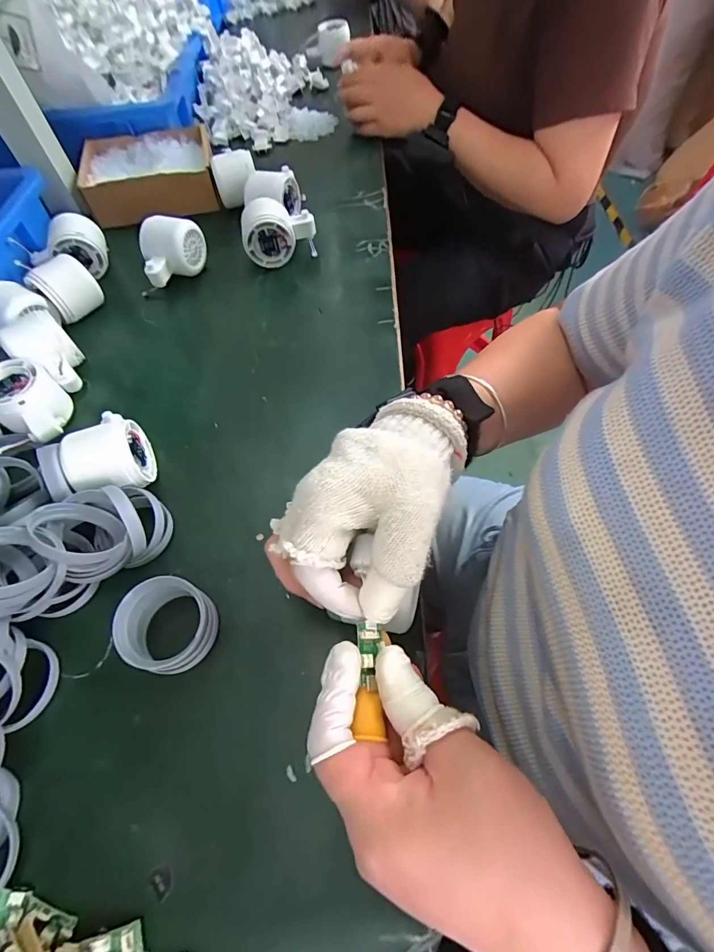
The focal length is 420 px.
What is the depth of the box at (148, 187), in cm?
59.2
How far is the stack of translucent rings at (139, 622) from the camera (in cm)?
29.6
